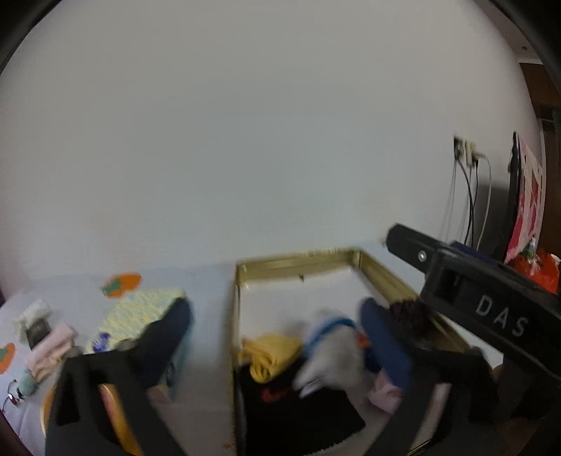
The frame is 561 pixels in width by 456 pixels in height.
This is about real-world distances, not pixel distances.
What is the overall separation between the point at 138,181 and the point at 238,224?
210mm

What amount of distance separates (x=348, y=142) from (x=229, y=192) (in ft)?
0.827

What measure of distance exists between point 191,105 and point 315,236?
0.351 m

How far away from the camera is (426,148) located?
417 mm

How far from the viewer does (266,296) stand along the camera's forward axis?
0.288 metres

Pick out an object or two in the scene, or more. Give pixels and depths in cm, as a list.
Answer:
- yellow cloth (270, 354): 15.0 cm
- black cloth (298, 414): 11.5 cm

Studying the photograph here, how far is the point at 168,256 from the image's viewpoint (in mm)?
391

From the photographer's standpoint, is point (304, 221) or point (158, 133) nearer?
point (158, 133)

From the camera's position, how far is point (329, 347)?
141 millimetres

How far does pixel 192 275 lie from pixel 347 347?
0.310 meters

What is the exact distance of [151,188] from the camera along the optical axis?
1.108 feet

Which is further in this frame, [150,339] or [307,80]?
[307,80]

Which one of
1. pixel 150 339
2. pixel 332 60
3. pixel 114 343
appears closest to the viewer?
pixel 150 339

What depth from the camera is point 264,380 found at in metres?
0.142

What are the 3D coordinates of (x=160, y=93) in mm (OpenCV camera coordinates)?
(-204, -262, 276)

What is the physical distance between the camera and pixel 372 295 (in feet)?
0.872

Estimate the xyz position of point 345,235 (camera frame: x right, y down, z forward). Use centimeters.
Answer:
(15.4, -1.0, 45.1)

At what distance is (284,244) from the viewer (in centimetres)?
42.9
